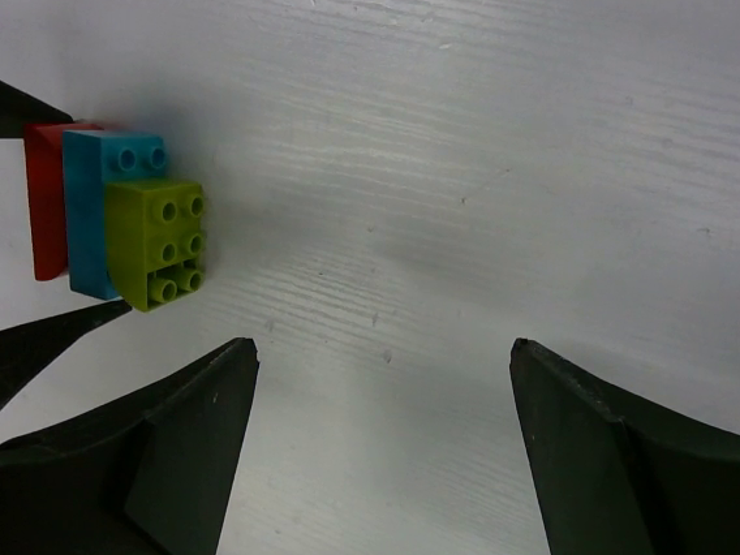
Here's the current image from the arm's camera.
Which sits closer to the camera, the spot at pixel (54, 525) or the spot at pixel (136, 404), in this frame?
spot at pixel (54, 525)
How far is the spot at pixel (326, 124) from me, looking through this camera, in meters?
0.185
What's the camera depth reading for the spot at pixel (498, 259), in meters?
0.177
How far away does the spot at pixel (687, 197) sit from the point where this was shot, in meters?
0.152
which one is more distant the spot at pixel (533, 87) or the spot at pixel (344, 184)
spot at pixel (344, 184)
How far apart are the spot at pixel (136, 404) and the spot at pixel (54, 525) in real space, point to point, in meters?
0.036
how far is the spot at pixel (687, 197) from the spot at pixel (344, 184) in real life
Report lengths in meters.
0.112
